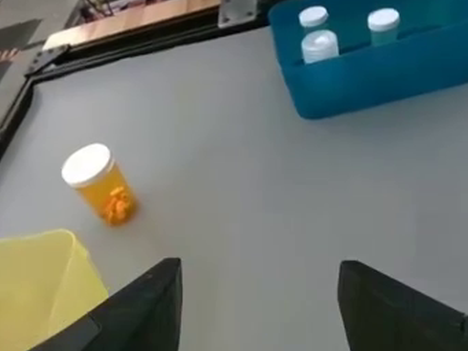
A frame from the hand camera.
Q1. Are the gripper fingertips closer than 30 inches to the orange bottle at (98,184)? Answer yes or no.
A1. yes

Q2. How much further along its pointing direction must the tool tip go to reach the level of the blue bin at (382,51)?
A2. 30.6 centimetres

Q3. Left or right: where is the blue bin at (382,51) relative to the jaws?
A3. right

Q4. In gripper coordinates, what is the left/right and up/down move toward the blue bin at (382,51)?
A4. right 12.6 centimetres / up 4.6 centimetres

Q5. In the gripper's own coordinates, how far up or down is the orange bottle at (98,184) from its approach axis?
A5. down 6.5 centimetres

